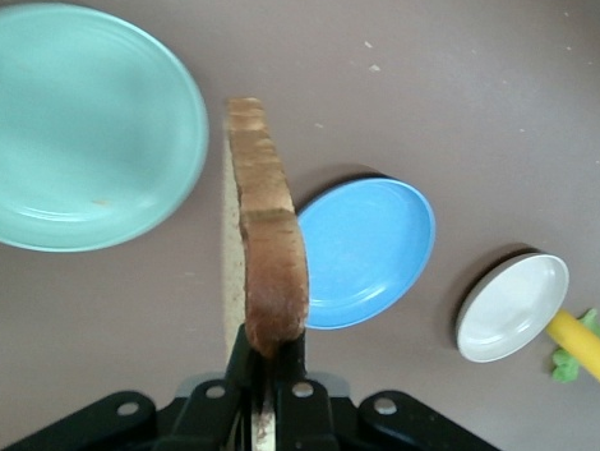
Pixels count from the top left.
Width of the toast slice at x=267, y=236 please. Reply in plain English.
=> Somewhere near 0.017 metres.
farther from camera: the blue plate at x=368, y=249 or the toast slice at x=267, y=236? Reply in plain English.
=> The blue plate sits farther back.
